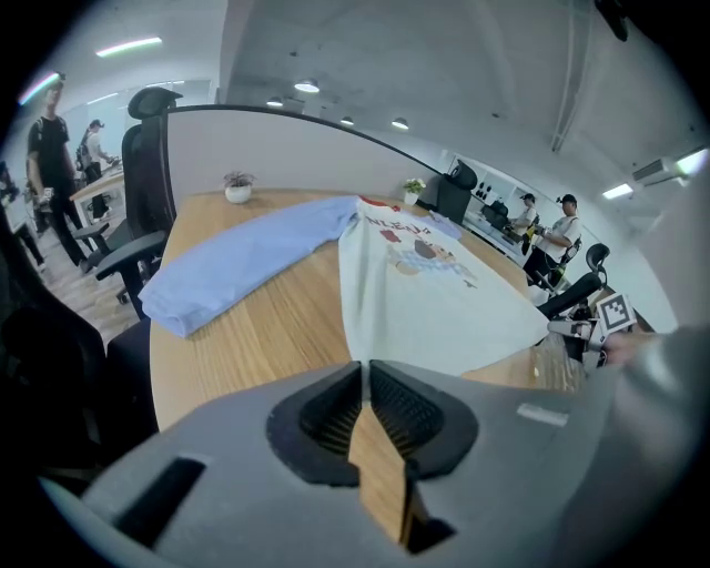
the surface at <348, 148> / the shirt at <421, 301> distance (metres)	0.64
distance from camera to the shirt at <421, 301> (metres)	0.24
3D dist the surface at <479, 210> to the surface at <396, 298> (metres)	3.04
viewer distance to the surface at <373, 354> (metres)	0.16
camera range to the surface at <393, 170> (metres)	0.76
